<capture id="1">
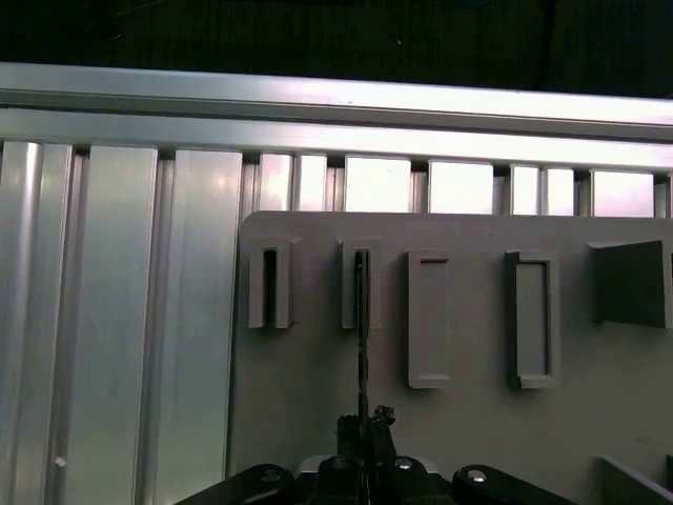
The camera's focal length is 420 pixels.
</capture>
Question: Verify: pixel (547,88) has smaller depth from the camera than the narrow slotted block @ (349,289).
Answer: no

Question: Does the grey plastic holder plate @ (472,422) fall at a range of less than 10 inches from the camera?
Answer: yes

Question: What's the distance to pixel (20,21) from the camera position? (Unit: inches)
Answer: 38.4

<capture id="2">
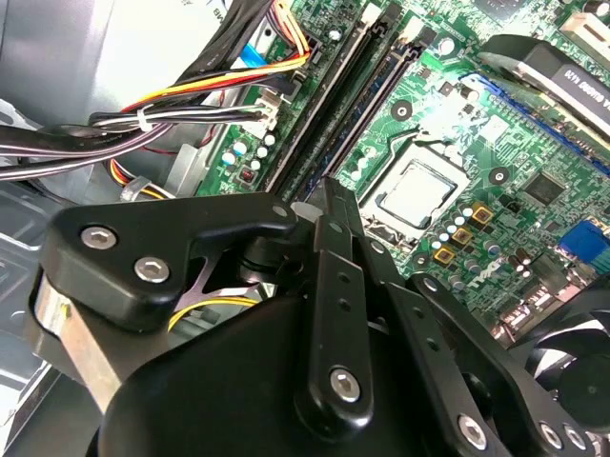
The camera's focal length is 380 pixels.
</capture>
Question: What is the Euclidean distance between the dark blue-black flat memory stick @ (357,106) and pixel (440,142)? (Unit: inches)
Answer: 2.2

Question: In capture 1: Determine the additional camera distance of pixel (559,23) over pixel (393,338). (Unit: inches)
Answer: 33.9

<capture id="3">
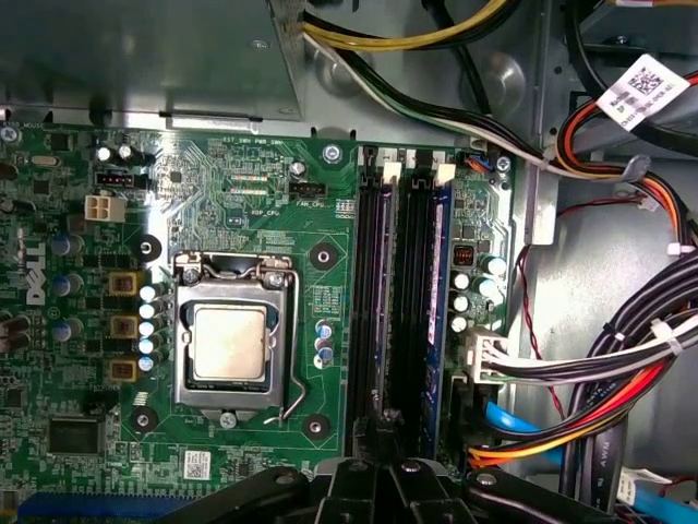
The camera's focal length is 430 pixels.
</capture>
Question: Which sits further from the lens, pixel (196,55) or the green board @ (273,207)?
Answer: green board @ (273,207)

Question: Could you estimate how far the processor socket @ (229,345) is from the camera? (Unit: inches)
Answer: 7.1

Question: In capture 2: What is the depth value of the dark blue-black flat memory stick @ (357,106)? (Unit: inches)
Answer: 8.2

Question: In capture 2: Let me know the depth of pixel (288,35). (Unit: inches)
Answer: 6.5

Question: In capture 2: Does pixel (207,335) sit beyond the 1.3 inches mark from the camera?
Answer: yes

